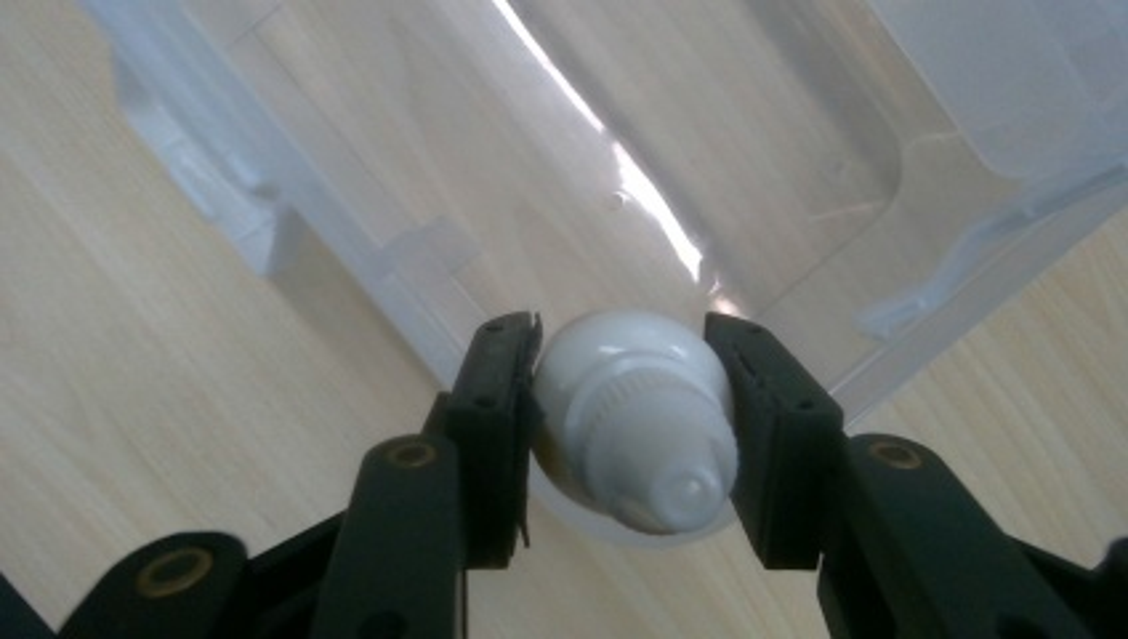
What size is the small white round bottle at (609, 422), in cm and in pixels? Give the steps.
Actual span ≈ 2.6 cm
Endpoints: (544, 422), (730, 422)
Apparent span = 730 - 544 = 186 px
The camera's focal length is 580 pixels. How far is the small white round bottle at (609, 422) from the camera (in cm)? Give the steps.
Depth = focal length * actual span / apparent span = 580 * 2.6 / 186 = 8.1 cm
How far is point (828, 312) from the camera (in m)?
0.24
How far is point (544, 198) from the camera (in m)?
0.23
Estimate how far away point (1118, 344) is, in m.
0.25
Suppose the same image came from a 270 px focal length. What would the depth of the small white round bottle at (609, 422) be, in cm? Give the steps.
Depth = focal length * actual span / apparent span = 270 * 2.6 / 186 = 3.8 cm
